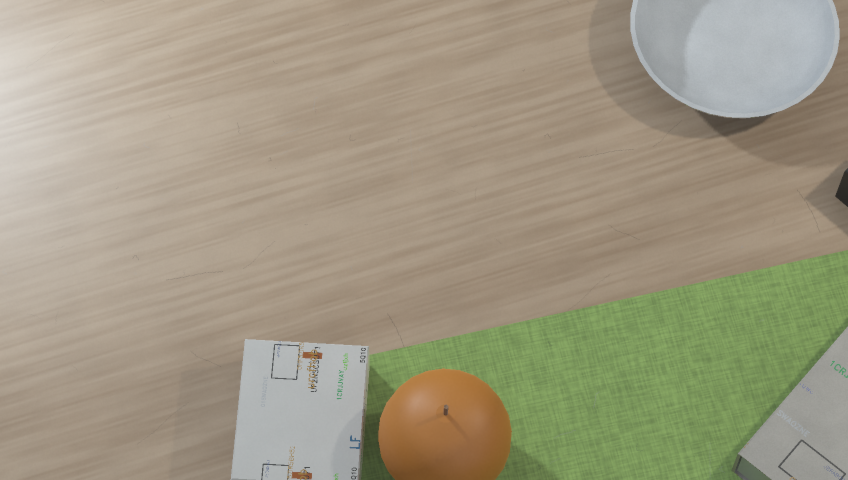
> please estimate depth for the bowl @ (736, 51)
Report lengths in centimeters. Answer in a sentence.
The depth of the bowl @ (736, 51) is 143 cm.
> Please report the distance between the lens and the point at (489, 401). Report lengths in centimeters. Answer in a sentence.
The camera sees the point at (489, 401) at a depth of 126 cm.
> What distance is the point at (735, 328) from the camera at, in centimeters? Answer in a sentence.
From the lens, the point at (735, 328) is about 135 cm away.
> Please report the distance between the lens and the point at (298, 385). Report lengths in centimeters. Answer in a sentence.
The point at (298, 385) appears at a camera distance of 130 cm.
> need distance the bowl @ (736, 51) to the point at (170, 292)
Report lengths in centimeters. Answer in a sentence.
A string stretched from the bowl @ (736, 51) to the point at (170, 292) would measure 39 cm.
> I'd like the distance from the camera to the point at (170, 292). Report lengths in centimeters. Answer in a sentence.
The camera is separated from the point at (170, 292) by 136 cm.
